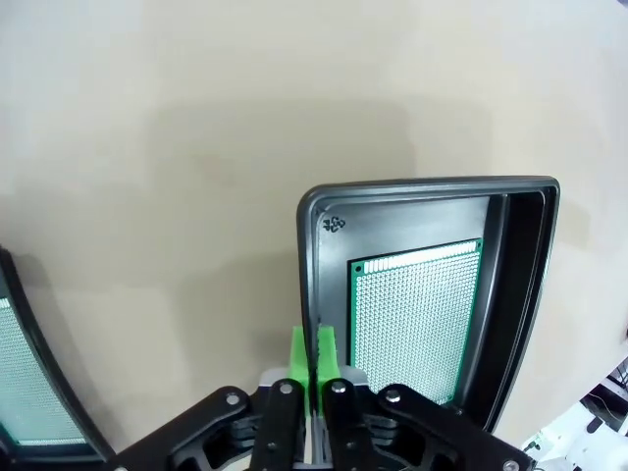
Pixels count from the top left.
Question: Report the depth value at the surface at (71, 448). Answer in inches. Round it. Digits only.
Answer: 7

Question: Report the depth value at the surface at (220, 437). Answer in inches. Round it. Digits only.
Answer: 3

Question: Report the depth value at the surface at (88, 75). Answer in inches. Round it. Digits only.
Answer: 5

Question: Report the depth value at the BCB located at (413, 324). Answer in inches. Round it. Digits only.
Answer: 7

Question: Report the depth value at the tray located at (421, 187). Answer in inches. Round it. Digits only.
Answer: 5

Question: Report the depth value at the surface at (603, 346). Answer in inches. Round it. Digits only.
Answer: 16

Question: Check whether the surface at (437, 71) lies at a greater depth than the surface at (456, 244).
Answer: Yes.

